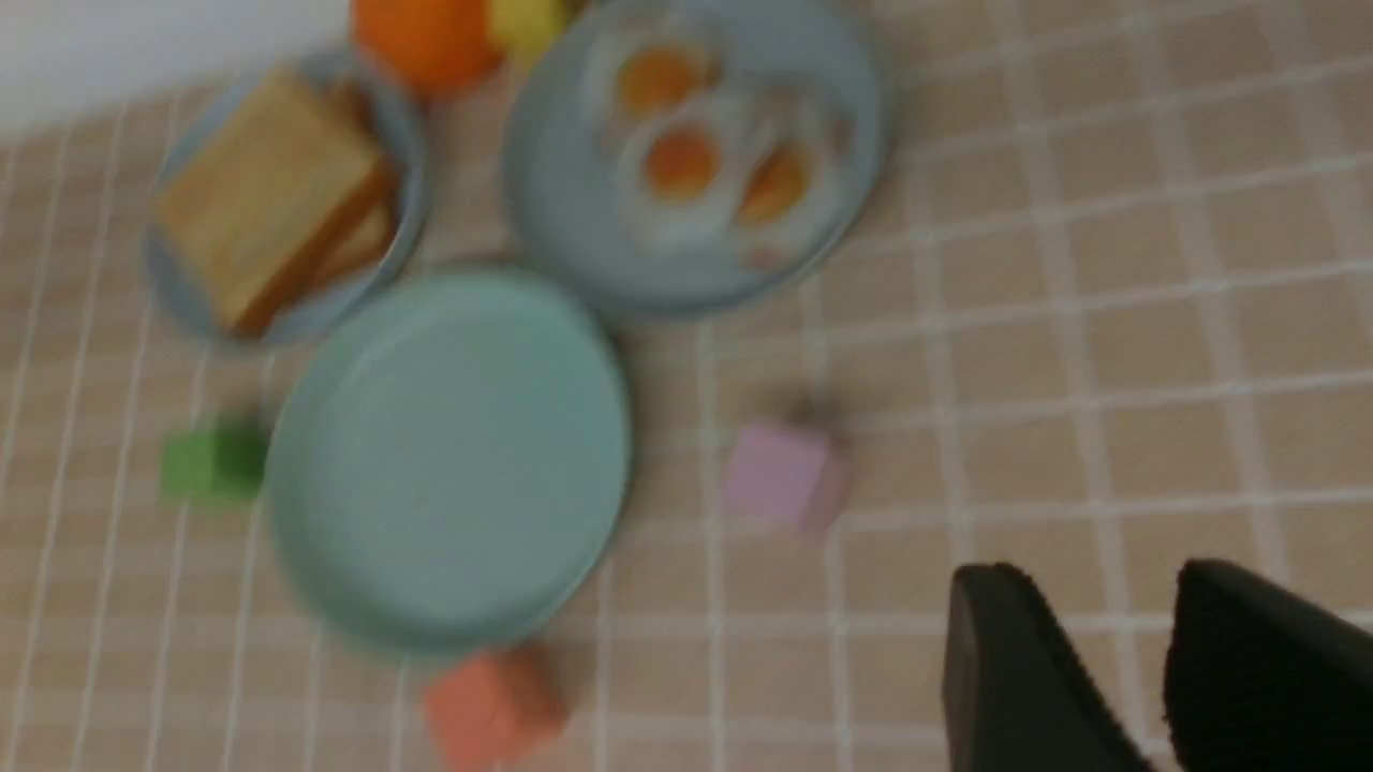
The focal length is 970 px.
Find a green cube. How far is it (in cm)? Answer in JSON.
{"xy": [217, 454], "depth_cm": 46.0}
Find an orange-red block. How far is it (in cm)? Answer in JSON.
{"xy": [493, 706], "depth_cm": 36.5}
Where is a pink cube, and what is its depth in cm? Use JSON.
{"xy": [788, 468], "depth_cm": 34.9}
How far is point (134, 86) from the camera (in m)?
0.623
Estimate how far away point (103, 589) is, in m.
0.504
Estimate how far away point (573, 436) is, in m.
0.423
